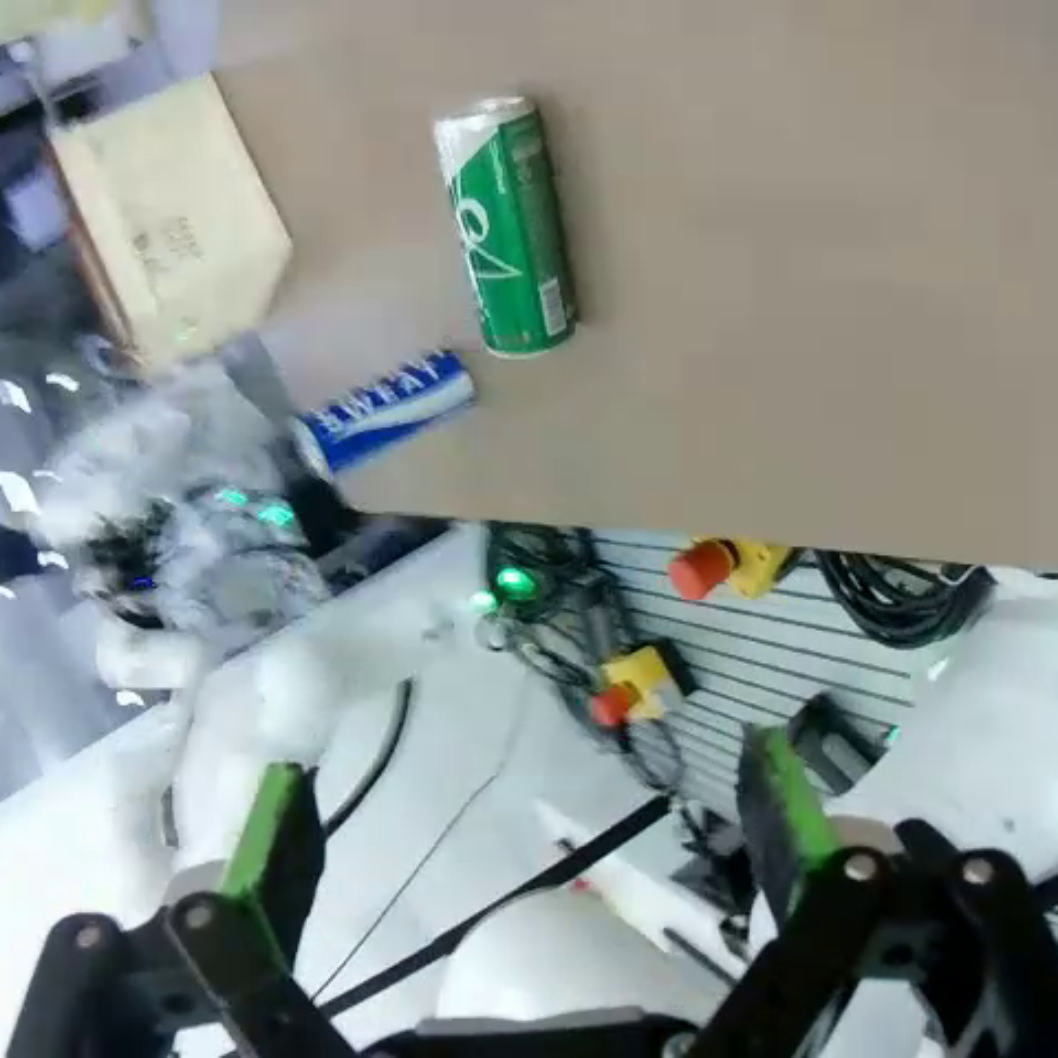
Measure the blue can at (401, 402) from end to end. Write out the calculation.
True size ≈ 13.6 cm
Edges: (304, 451), (466, 370)
Apparent size = √((466 - 304)² + (451 - 370)²) = 181 px
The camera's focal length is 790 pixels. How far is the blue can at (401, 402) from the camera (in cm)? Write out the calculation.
Depth = focal length · true size / apparent size = 790 · 13.6 / 181 = 59.4 cm
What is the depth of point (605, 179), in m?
0.351
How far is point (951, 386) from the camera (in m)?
0.255
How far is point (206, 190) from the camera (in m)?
0.741
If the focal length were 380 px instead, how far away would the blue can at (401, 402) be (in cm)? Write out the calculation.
Depth = focal length · true size / apparent size = 380 · 13.6 / 181 = 28.6 cm
